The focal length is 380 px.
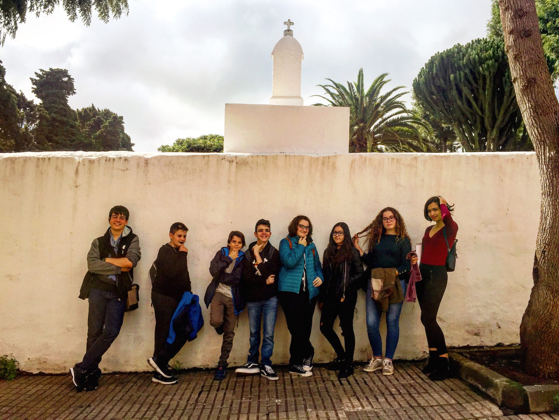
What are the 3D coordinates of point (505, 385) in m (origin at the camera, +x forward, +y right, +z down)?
(3.23, 1.94, 1.50)

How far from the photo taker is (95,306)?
3743 millimetres

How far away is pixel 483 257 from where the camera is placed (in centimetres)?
448

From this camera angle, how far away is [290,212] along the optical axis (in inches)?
173

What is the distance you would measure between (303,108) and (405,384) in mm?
3441

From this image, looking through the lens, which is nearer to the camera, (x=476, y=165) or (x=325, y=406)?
(x=325, y=406)

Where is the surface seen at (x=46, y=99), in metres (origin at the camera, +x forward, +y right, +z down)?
(26.10, -16.17, -7.66)

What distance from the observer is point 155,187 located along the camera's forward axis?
14.2 ft

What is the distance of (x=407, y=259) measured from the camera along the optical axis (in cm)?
403

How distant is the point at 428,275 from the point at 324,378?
152 cm

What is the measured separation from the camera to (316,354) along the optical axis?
4.32 m

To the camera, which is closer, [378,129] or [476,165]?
[476,165]

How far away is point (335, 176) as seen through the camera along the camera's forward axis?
4433 mm

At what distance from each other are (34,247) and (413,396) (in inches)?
167

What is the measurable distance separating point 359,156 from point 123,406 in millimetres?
3529

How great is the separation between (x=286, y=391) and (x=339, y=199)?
6.96ft

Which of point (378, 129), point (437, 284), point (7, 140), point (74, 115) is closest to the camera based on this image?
point (437, 284)

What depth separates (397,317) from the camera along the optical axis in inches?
159

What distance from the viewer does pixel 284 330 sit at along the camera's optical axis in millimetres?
4328

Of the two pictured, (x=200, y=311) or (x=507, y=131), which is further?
(x=507, y=131)

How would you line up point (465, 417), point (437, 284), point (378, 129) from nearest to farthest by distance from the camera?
point (465, 417) → point (437, 284) → point (378, 129)

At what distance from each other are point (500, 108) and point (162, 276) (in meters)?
15.5

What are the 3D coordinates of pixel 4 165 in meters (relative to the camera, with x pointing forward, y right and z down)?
(4.27, -3.11, -0.50)
